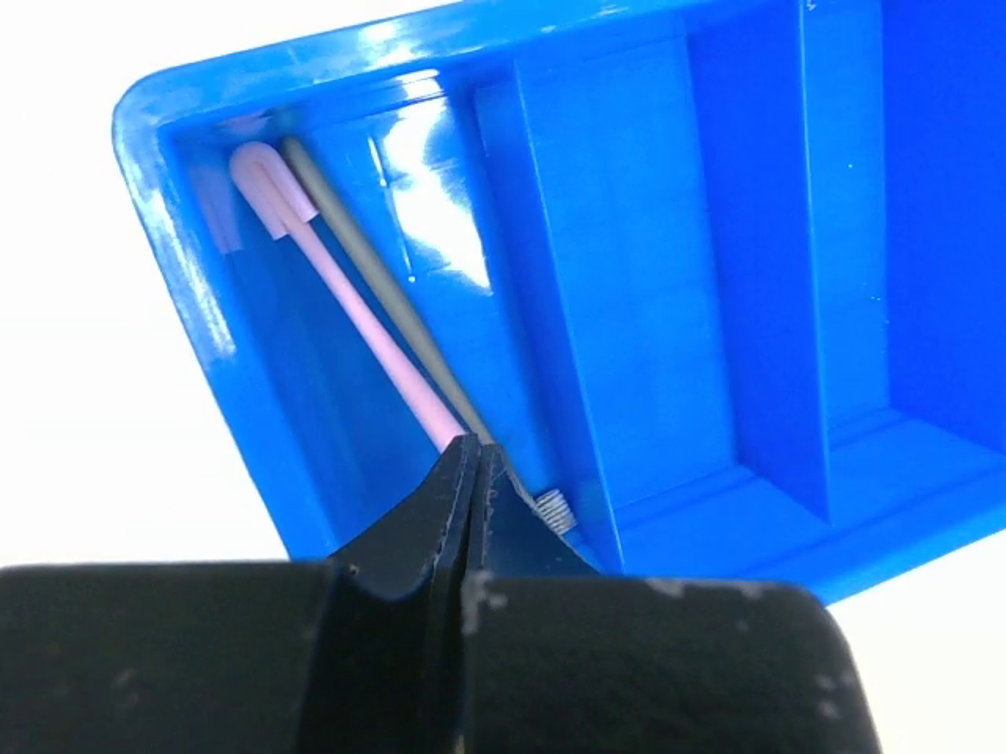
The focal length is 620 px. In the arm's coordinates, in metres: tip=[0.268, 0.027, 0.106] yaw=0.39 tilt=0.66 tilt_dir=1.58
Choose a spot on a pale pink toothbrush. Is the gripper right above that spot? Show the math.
Pale pink toothbrush: pixel (263, 179)
Going straight down, the gripper lands at: (429, 374)
Offset right in the picture ≈ -0.049 m
Offset up in the picture ≈ 0.065 m
Picture right, in the arm's axes = (cos(yaw), sin(yaw)) = (cos(0.39), sin(0.39)) = (0.925, 0.380)
Picture up, in the arm's axes = (-sin(yaw), cos(yaw)) = (-0.380, 0.925)
Move = offset right * picture right + offset up * picture up = -0.049 * (0.925, 0.380) + 0.065 * (-0.380, 0.925) = (-0.070, 0.042) m
Target = tip + move = (0.268, 0.027) + (-0.070, 0.042) = (0.198, 0.069) m
Distance to move = sqrt((-0.070)^2 + 0.042^2) = 0.082 m
Lined up (within 0.02 m)? 0.082 >= 0.02, so no
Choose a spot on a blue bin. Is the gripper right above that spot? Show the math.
Blue bin: pixel (693, 234)
Going straight down, the gripper lands at: (429, 374)
Offset right in the picture ≈ 0.107 m
Offset up in the picture ≈ 0.047 m
Picture right, in the arm's axes = (cos(yaw), sin(yaw)) = (cos(0.39), sin(0.39)) = (0.925, 0.380)
Picture up, in the arm's axes = (-sin(yaw), cos(yaw)) = (-0.380, 0.925)
Move = offset right * picture right + offset up * picture up = 0.107 * (0.925, 0.380) + 0.047 * (-0.380, 0.925) = (0.081, 0.084) m
Target = tip + move = (0.268, 0.027) + (0.081, 0.084) = (0.349, 0.111) m
Distance to move = sqrt(0.081^2 + 0.084^2) = 0.117 m
Lined up (within 0.02 m)? 0.117 >= 0.02, so no
